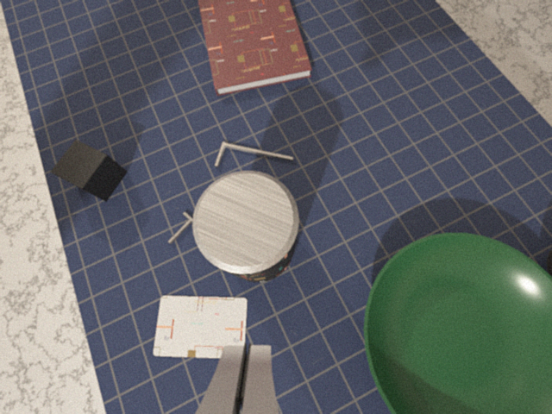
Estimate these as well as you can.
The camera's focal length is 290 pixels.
Q1. With 30 cm more along my pointing direction, would I still be short of the card at <199, 325>?
A1. No.

Q2. With 40 cm more along my pointing direction, would I still be short of the hex key at <183, 228>?
A2. No.

Q3. With 60 cm more along my pointing direction, would I still be short of the hex key at <248, 150>?
A3. No.

Q4. With 40 cm more along my pointing direction, would I still be short of the bowl at <461, 329>?
A4. No.

Q5. With 20 cm more along my pointing direction, would I still be short of the can at <247, 225>?
A5. No.

Q6. With 9.7 cm more along my pointing direction, would I still be short of the block at <90, 170>?
A6. Yes.

Q7. The spot at <527, 203>: nearer than 90 cm to the end effector's fingertips?
A7. Yes.

